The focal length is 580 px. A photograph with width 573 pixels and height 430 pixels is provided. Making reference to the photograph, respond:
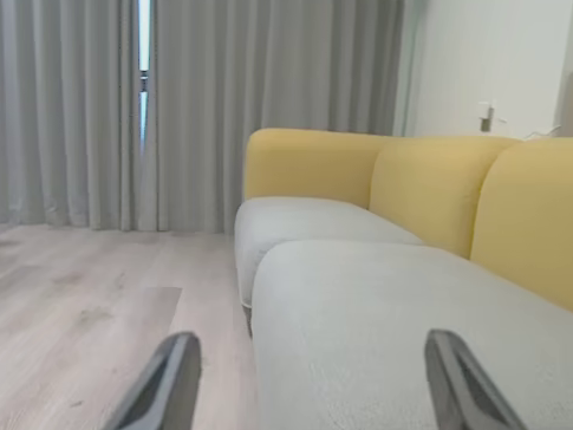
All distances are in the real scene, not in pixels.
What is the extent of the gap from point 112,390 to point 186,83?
8.200ft

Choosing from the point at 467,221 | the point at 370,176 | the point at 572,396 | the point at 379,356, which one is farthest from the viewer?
the point at 370,176

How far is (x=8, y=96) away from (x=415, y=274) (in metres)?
3.032

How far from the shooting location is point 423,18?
3252mm

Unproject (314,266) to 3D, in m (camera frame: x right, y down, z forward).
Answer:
(0.061, 0.113, 1.254)

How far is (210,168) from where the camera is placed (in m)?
3.622

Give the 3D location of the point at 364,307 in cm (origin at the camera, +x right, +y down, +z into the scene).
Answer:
(12.6, 15.0, 92.4)

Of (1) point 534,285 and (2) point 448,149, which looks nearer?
(1) point 534,285

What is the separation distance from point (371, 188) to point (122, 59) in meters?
1.692

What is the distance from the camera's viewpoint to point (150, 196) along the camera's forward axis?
358.5 cm

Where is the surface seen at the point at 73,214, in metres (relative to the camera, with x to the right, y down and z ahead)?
(-1.271, 0.005, 3.549)

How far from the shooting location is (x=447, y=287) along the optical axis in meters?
1.080

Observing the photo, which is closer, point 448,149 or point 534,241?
point 534,241

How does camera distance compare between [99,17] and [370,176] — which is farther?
[99,17]

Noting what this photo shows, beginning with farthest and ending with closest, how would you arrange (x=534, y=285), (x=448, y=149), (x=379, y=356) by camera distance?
1. (x=448, y=149)
2. (x=534, y=285)
3. (x=379, y=356)

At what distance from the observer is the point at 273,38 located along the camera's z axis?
3.582 m

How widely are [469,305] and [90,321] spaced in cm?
130.2

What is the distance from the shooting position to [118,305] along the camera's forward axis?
6.721 ft

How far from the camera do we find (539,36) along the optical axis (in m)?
1.990

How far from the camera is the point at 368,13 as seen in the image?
3.633 metres

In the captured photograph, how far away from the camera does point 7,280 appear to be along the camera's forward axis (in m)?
2.274

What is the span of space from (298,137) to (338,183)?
28.9cm

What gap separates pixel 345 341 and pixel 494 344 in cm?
20.2
